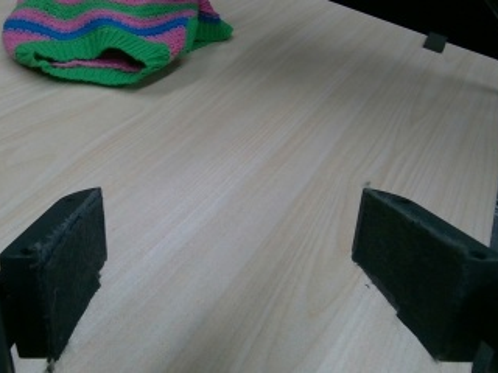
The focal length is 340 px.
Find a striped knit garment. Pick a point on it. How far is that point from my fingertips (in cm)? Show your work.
Where the fingertips would meet: pixel (229, 209), depth ≈ 11.4 cm
Striped knit garment: pixel (103, 42), depth ≈ 26.1 cm
Forward = object depth − fingertip depth = 26.1 − 11.4 = 14.7 cm
Right of the fingertips ≈ -8.5 cm
Down from the fingertips ≈ -11.9 cm
Straight-line distance = √(forward² + right² + down²) = √(14.7² + (-8.5)² + (-11.9)²) = 20.7 cm
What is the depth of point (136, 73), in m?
0.258
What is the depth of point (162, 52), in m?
0.248
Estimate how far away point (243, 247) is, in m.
0.178
